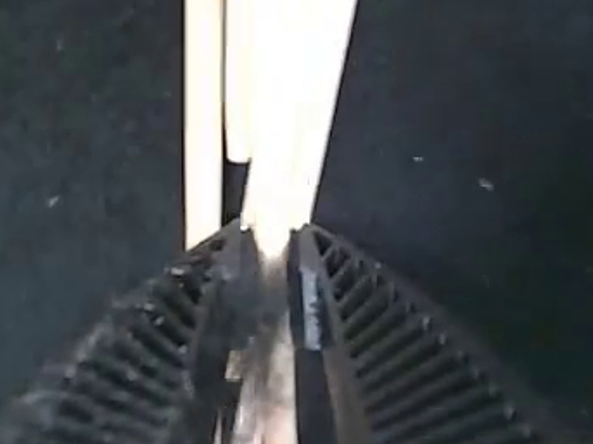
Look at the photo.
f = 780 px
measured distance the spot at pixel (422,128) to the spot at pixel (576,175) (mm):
29
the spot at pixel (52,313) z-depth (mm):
137
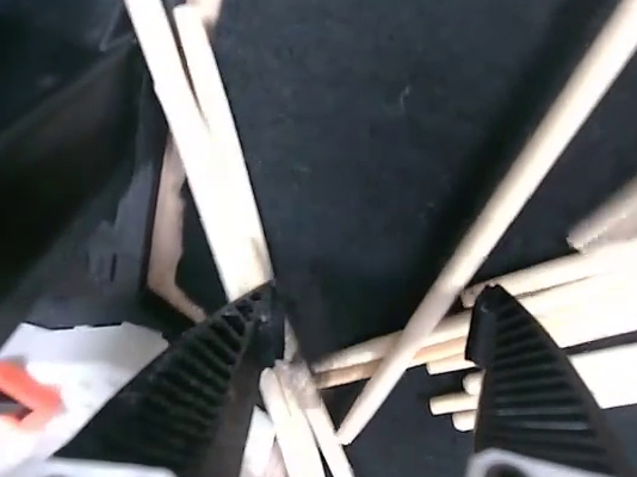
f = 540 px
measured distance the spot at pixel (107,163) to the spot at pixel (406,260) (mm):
66
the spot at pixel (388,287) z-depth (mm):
128
